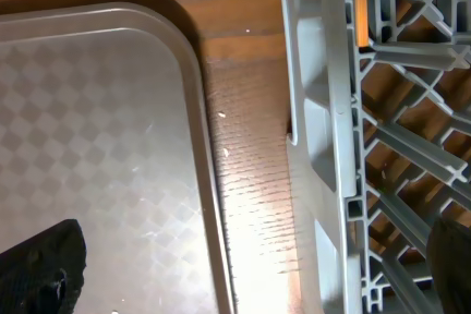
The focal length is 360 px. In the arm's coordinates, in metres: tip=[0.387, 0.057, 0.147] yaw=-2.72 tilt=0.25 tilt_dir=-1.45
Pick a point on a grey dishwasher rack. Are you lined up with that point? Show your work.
Grey dishwasher rack: pixel (322, 132)
Spot straight below the gripper: (231, 127)
Gap right in the picture ≈ 0.040 m
Gap up in the picture ≈ 0.016 m
Picture right, in the arm's axes = (cos(yaw), sin(yaw)) = (cos(-2.72), sin(-2.72)) = (-0.912, -0.409)
Picture up, in the arm's axes = (-sin(yaw), cos(yaw)) = (0.409, -0.912)
Move = gap right · picture right + gap up · picture up = 0.040 · (-0.912, -0.409) + 0.016 · (0.409, -0.912) = (-0.030, -0.031) m
Goal = tip + move = (0.387, 0.057) + (-0.030, -0.031) = (0.357, 0.026) m
Distance to move = √((-0.030)² + (-0.031)²) = 0.043 m
Lined up (within 0.02 m)? 0.043 ≥ 0.02, so no
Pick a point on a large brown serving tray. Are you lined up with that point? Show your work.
Large brown serving tray: pixel (45, 121)
Spot straight below the gripper: (231, 127)
Gap right in the picture ≈ -0.126 m
Gap up in the picture ≈ 0.006 m
Picture right, in the arm's axes = (cos(yaw), sin(yaw)) = (cos(-2.72), sin(-2.72)) = (-0.912, -0.409)
Picture up, in the arm's axes = (-sin(yaw), cos(yaw)) = (0.409, -0.912)
Move = gap right · picture right + gap up · picture up = -0.126 · (-0.912, -0.409) + 0.006 · (0.409, -0.912) = (0.117, 0.046) m
Goal = tip + move = (0.387, 0.057) + (0.117, 0.046) = (0.504, 0.103) m
Distance to move = √(0.117² + 0.046²) = 0.126 m
Lined up (within 0.02 m)? 0.126 ≥ 0.02, so no
